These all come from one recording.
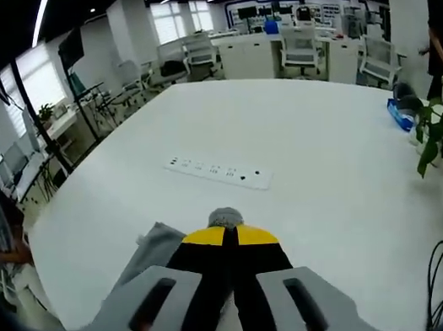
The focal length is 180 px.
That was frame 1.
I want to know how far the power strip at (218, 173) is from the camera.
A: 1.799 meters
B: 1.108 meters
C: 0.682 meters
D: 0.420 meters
D
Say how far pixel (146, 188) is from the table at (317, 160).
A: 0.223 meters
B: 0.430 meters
B
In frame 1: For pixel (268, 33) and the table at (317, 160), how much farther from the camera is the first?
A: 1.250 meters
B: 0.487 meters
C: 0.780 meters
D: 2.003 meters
D
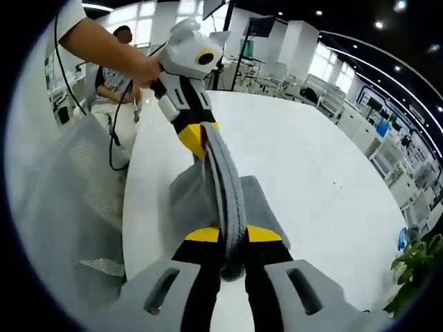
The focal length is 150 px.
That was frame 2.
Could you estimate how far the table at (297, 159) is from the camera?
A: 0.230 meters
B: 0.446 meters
B
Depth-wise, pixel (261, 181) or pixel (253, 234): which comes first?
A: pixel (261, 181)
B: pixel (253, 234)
B
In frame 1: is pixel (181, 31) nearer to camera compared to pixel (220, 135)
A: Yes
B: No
B
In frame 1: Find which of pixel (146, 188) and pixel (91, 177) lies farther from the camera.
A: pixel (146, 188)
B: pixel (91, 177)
B
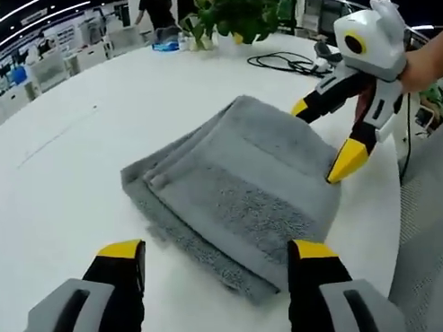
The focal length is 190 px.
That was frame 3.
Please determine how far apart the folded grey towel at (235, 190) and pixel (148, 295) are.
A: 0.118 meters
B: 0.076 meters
A
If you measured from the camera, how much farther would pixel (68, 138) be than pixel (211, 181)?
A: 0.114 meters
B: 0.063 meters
A
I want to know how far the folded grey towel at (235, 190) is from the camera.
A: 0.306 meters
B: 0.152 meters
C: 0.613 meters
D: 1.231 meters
B
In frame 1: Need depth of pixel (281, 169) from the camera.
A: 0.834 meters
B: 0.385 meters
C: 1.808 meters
B
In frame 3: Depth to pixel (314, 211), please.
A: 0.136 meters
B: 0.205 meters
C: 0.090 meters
A
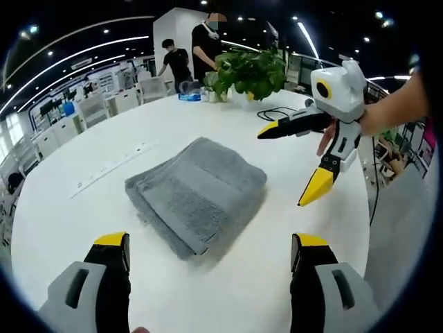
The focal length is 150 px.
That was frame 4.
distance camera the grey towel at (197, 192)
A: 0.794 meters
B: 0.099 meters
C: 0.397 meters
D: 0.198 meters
D
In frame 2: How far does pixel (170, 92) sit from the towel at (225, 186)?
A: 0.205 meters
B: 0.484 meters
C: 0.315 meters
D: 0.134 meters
D
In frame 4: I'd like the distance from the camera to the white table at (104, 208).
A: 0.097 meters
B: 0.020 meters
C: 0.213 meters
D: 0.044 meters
C
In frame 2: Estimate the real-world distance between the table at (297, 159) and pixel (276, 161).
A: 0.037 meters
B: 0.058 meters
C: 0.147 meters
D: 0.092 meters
D
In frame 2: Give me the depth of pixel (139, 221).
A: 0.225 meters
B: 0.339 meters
A
